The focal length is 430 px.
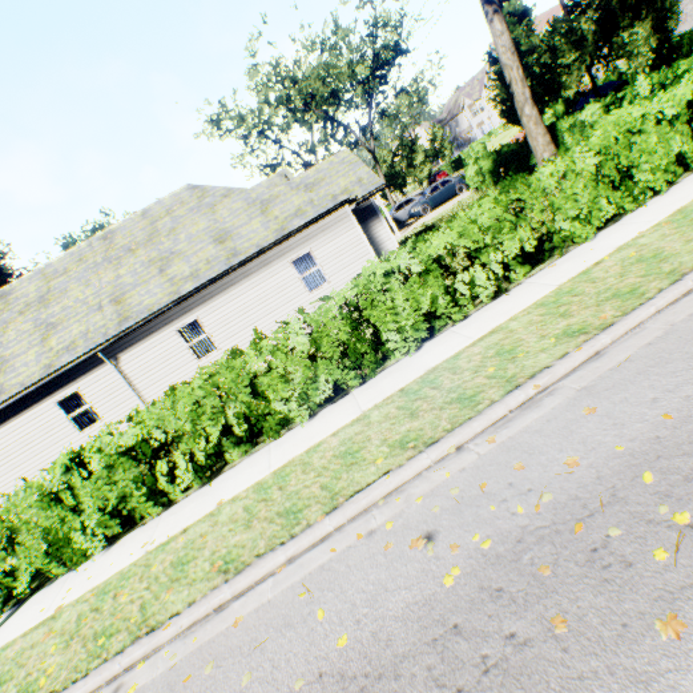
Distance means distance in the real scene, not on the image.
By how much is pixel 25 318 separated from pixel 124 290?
4.61m

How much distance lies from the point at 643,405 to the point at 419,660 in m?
2.99

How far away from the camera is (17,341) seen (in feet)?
57.0

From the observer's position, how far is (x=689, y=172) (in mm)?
8411

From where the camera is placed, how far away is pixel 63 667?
5498 mm

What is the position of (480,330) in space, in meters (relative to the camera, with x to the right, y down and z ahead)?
(2.35, -0.30, 7.30)

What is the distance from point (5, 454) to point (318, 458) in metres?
15.7

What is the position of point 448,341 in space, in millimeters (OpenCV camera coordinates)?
(1872, -116, 7666)

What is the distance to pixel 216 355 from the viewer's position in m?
16.8

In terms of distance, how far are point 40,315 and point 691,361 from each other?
2100 cm

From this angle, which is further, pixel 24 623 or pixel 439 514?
pixel 24 623

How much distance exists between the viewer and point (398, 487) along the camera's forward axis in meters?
5.04

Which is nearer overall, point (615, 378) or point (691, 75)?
point (615, 378)

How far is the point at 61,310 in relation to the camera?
1760 cm

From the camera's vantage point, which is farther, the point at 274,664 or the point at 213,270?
the point at 213,270

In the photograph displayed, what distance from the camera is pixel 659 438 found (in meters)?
3.60

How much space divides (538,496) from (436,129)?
60.3m

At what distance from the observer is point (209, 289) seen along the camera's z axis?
1626 cm

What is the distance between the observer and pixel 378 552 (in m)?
4.33

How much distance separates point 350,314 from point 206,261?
10.6m

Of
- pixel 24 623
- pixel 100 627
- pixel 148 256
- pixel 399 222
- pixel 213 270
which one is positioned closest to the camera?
pixel 100 627

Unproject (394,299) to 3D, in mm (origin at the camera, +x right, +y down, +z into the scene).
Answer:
(912, -897, 7942)

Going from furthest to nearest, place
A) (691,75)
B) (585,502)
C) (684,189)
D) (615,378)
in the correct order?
(691,75), (684,189), (615,378), (585,502)
